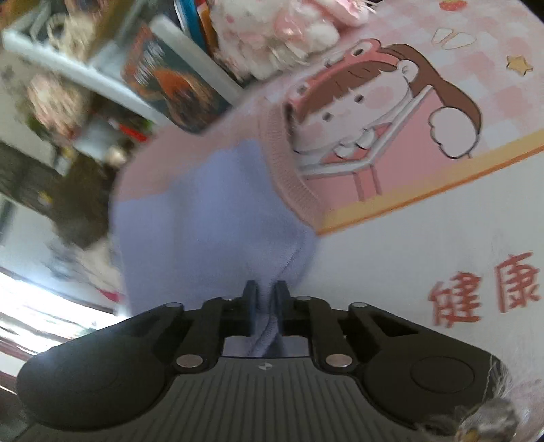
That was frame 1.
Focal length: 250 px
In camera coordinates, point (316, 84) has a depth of 25.6 cm.
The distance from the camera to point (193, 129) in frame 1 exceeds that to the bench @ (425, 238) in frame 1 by 36.9 cm.
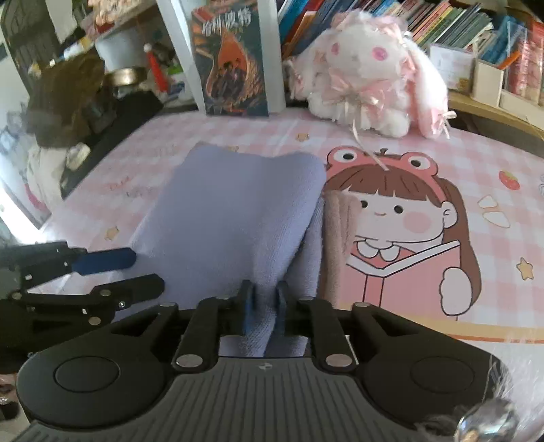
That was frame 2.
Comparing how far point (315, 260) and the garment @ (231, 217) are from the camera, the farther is the garment @ (231, 217).
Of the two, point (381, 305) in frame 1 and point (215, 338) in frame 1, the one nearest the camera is point (215, 338) in frame 1.
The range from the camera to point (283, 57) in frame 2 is 39.8 cm.
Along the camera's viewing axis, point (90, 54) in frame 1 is 34.1 cm out.
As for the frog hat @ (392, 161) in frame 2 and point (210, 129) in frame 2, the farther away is point (210, 129) in frame 2.
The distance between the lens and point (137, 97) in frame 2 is 55.7 cm.
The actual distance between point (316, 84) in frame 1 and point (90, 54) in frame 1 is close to 47.6 cm.
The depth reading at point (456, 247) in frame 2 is 18.0 cm.
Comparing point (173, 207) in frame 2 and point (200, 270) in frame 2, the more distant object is point (173, 207) in frame 2.
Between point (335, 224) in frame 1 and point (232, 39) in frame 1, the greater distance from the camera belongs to point (232, 39) in frame 1.
